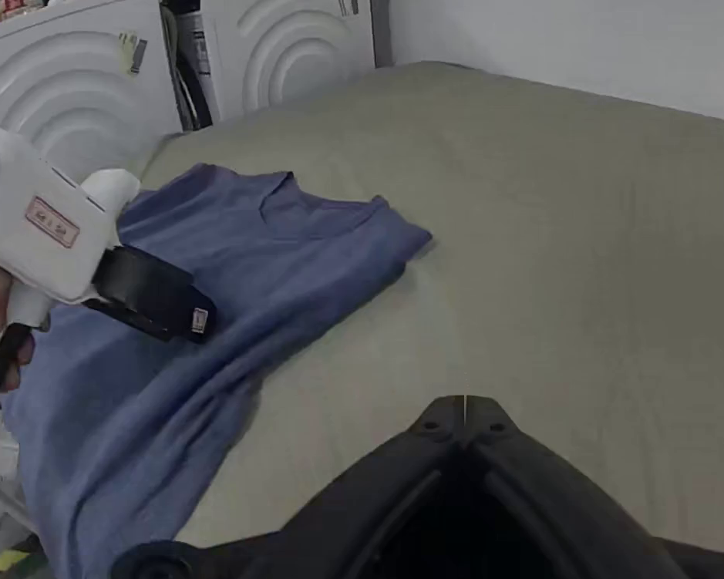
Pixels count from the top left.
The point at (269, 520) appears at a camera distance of 23 cm.
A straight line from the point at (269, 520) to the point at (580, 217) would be 39 cm long.
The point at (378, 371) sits 30 cm from the camera.
